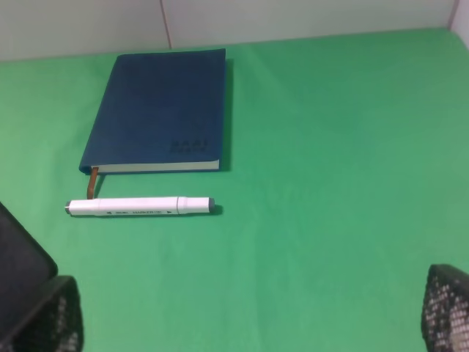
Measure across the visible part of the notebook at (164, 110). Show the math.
True span ≈ 15.8 cm
Endpoints: (97, 113), (223, 109)
Apparent span = √((223 − 97)² + (113 − 109)²) = 126 px
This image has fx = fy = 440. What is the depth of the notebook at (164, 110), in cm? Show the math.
Distance from the camera = focal length × true span / apparent span = 440 × 15.8 / 126 = 55.2 cm
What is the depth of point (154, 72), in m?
0.602
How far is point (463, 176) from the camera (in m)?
0.463
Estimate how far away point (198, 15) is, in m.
0.640
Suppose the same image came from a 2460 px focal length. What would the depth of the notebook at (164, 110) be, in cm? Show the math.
Distance from the camera = focal length × true span / apparent span = 2460 × 15.8 / 126 = 308.5 cm
